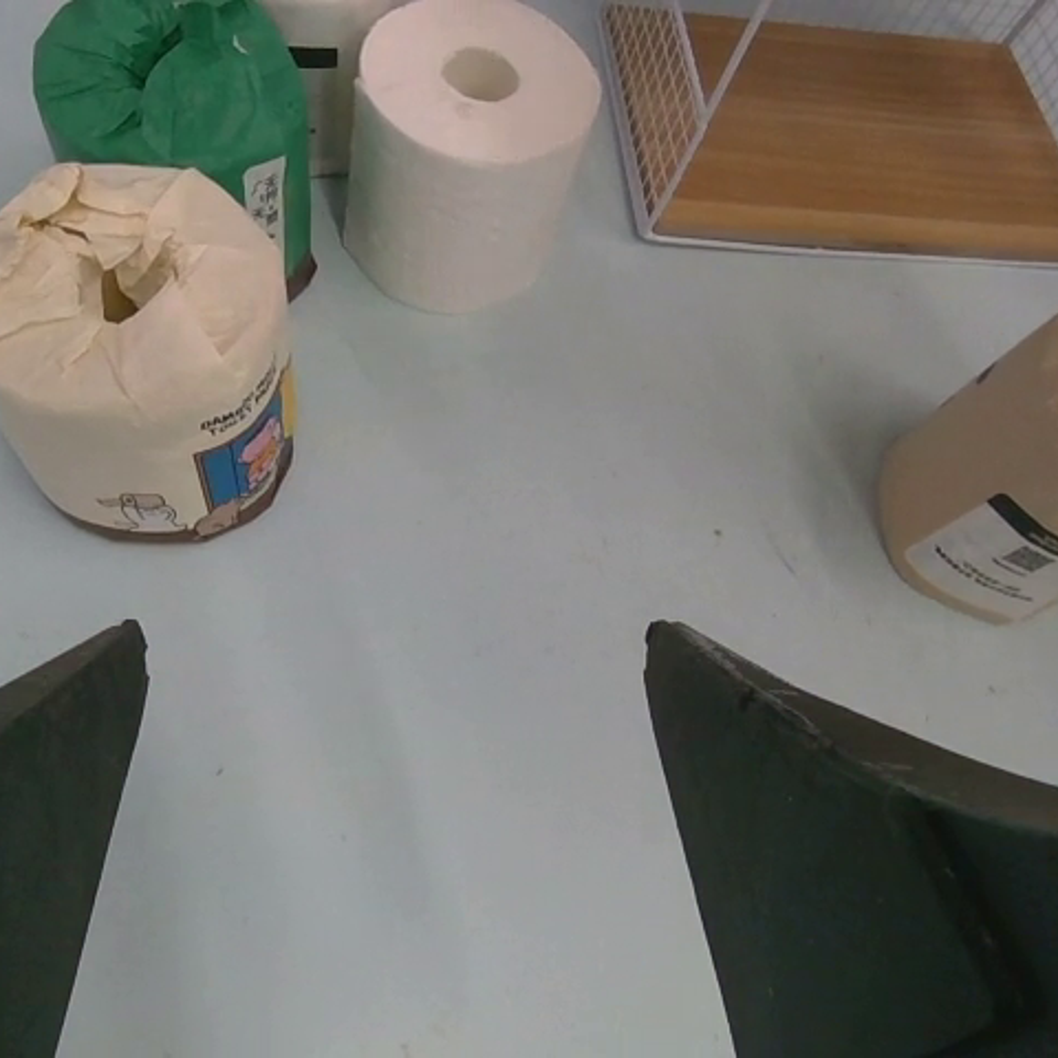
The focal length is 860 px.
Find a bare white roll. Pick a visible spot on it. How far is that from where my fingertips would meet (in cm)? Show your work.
Where the fingertips would meet: pixel (391, 638), depth ≈ 14.9 cm
Bare white roll: pixel (474, 93), depth ≈ 39.9 cm
Forward = object depth - fingertip depth = 39.9 - 14.9 = 25.0 cm
Right of the fingertips ≈ 3.6 cm
Down from the fingertips ≈ -22.4 cm
Straight-line distance = √(forward² + right² + down²) = √(25.0² + 3.6² + (-22.4)²) = 33.8 cm
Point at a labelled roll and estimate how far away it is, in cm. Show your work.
Pixel: (122, 296)
Opposite edges: (125, 166), (125, 534)
Size in pixels = 534 - 166 = 368 px
True size ≈ 14.2 cm
Distance = focal length × true size / size in pixels = 860 × 14.2 / 368 = 33.2 cm
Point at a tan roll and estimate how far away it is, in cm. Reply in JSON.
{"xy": [990, 494], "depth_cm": 36.1}
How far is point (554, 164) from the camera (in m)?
0.375
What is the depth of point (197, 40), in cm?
33.2
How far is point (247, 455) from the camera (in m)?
0.334
